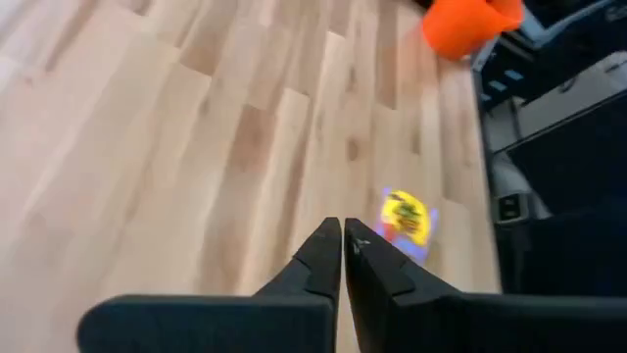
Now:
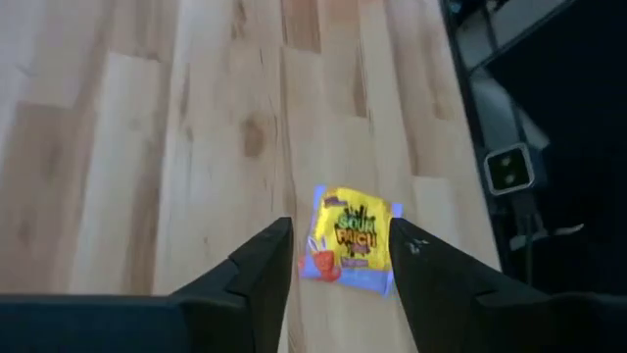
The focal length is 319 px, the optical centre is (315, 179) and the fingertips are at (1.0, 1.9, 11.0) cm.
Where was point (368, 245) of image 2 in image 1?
[414, 229]
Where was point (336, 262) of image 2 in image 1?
[395, 232]
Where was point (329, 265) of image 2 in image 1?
[391, 232]
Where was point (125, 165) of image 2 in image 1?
[288, 149]
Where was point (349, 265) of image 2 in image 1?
[402, 236]
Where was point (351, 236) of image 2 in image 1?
[404, 220]
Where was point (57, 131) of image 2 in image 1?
[258, 122]
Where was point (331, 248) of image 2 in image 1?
[393, 223]
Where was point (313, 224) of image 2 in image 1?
[383, 207]
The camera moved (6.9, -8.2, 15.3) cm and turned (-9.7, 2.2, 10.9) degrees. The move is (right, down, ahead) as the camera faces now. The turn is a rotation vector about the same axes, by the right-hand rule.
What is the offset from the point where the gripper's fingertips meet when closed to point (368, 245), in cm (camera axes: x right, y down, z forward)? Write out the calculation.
In image 1: (414, 229)
Lens distortion: small
With the camera's turn undone = (414, 229) rotated by (9.7, -2.2, -10.9) degrees = (403, 157)
Disparity in y = 157 - 245 = -88 px
Pixels from centre = 157 - 179 = -22 px
Depth = (focal length × move down - pixels from centre × move ahead) / disparity = (319 × (-8.2) - (-22) × 15.3) / (-88) = (-2615.8 - (-336.6)) / (-88) = -2279.2 / (-88) = 25.9 cm
Right of the camera = (x - centre x) × depth / focal length = (368 - 315) × 25.9 / 319 = 4.3 cm
Down from the camera = (y - centre y) × depth / focal length = (245 - 179) × 25.9 / 319 = 5.4 cm
From the fingertips = (right, down, depth) - fingertips = (4.3, 5.4, 25.9) - (1.0, 1.9, 11.0) = (3.3, 3.5, 14.9) cm
Is that point where the fingertips would close? no
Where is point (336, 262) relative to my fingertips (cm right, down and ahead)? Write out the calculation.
In image 1: (395, 232)
Lens distortion: small
With the camera's turn undone = (395, 232) rotated by (9.7, -2.2, -10.9) degrees = (385, 163)
Disparity in y = 163 - 262 = -99 px
Pixels from centre = 163 - 179 = -16 px
Depth = (focal length × move down - pixels from centre × move ahead) / disparity = (319 × (-8.2) - (-16) × 15.3) / (-99) = (-2615.8 - (-244.8)) / (-99) = -2371 / (-99) = 23.9 cm
Right of the camera = (x - centre x) × depth / focal length = (336 - 315) × 23.9 / 319 = 1.6 cm
Down from the camera = (y - centre y) × depth / focal length = (262 - 179) × 23.9 / 319 = 6.2 cm
From the fingertips = (right, down, depth) - fingertips = (1.6, 6.2, 23.9) - (1.0, 1.9, 11.0) = (0.6, 4.3, 12.9) cm
Is that point where the fingertips would close? no
